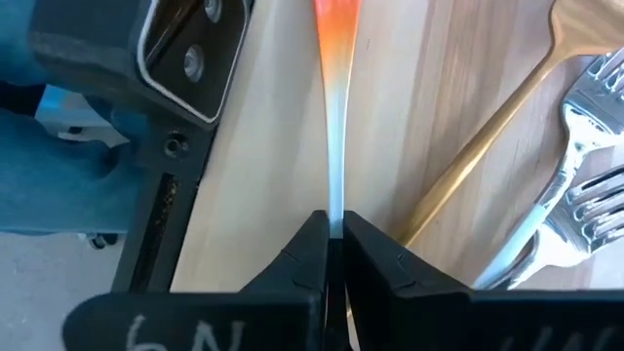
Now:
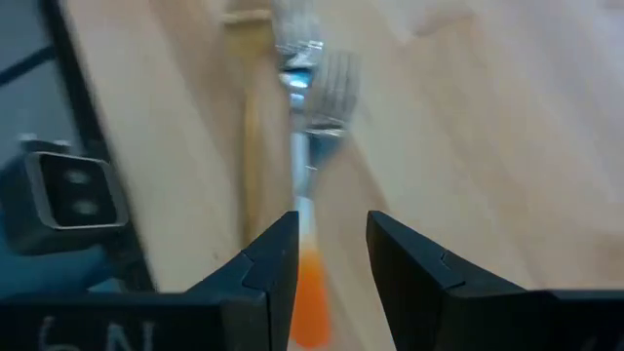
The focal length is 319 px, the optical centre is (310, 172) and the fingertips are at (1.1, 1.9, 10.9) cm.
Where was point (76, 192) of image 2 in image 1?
[199, 29]
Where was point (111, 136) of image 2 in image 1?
out of view
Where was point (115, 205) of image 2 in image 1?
[225, 90]
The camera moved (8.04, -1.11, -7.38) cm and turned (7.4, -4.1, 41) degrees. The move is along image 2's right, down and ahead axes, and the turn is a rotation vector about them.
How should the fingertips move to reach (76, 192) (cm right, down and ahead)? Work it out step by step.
Match in image 1: (199, 29)
Lens distortion: small
Without the rotation = (199, 29) rotated by (-7.4, 4.1, -41) degrees = (177, 168)
Parallax in x = 177 − 76 = 101 px
Pixels from centre = 177 − 310 = -133 px
Depth = (focal length × move right − pixels from centre × move ahead) ÷ parallax = (319 × 8.04 − (-133) × (-7.38)) ÷ 101 = (2564.76 − 981.54) ÷ 101 = 1583.22 ÷ 101 = 15.7 cm
Right of the camera ≈ -11.7 cm
Down from the camera ≈ 1.0 cm
From the fingertips = (right, down, depth) − fingertips = (-11.7, 1.0, 15.7) − (1.1, 1.9, 10.9) = (-12.8, -0.9, 4.8) cm
Between the fingers? no
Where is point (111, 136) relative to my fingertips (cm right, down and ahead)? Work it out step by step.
Match in image 1: out of view, so can't triangulate
Estimated depth ≈ 20.4 cm
Right of the camera ≈ -12.9 cm
Down from the camera ≈ -2.3 cm
From the fingertips = (right, down, depth) − fingertips = (-12.9, -2.3, 20.4) − (1.1, 1.9, 10.9) = (-14.0, -4.2, 9.5) cm
Between the fingers? no
